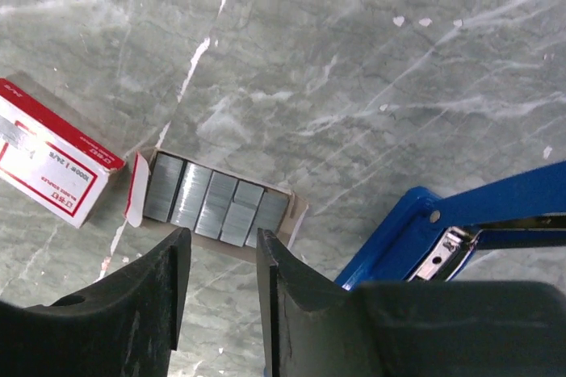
Hey, is the staples at (215,206) within 0.05 m of your fingertips right now? Yes or no?
=> Yes.
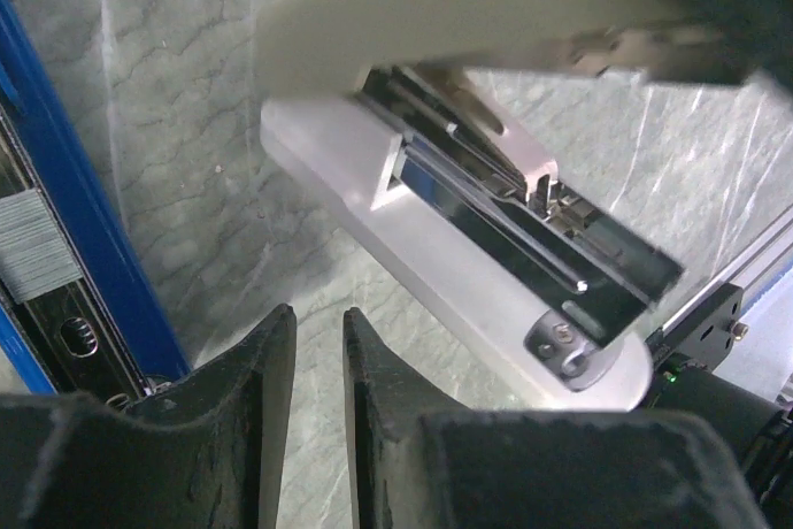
Hey, is the blue stapler at (99,242) within 0.14 m of your fingertips right now? Yes or no?
=> Yes.
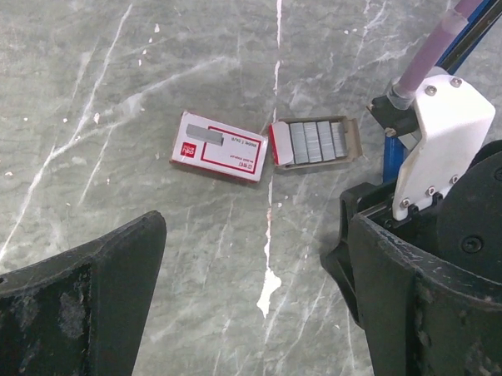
Hey, is the open brown tray at (315,141) within 0.4 m of your fingertips right now? Yes or no?
=> Yes.
